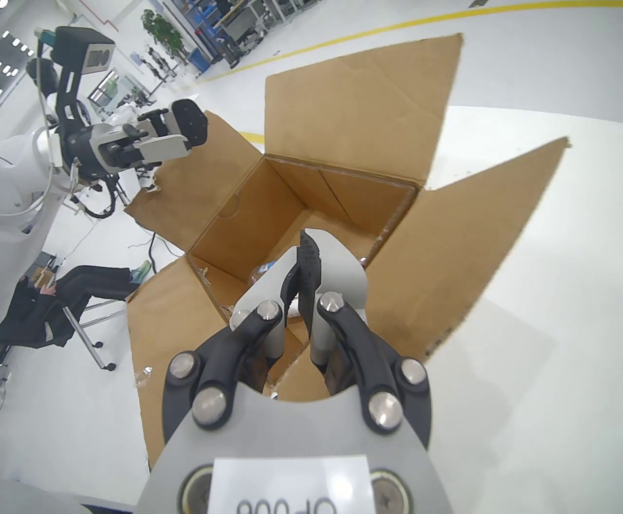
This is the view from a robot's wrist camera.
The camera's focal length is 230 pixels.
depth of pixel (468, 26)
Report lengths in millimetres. 1401 millimetres.
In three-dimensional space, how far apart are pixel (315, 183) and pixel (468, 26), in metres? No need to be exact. 2.04 metres.
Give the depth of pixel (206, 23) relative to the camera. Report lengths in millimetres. 3490 millimetres.
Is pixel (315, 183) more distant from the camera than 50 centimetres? Nope.
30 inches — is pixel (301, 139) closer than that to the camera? Yep.
